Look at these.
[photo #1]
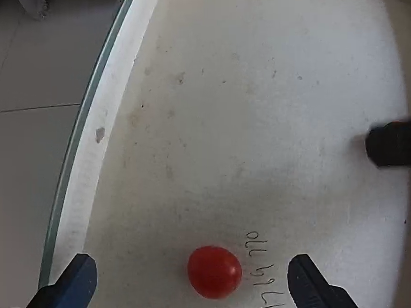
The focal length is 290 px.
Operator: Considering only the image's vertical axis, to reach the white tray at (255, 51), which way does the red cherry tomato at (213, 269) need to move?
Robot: up
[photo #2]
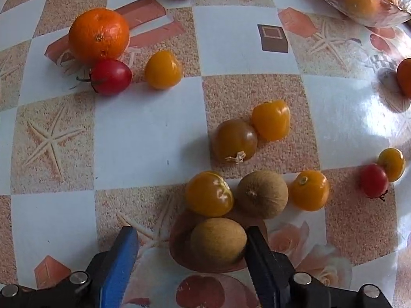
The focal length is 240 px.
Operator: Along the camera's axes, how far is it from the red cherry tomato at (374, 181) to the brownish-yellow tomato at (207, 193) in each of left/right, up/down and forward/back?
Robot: left 10.1 cm, down 0.4 cm, back 0.3 cm
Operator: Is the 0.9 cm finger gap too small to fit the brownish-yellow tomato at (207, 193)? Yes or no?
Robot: yes
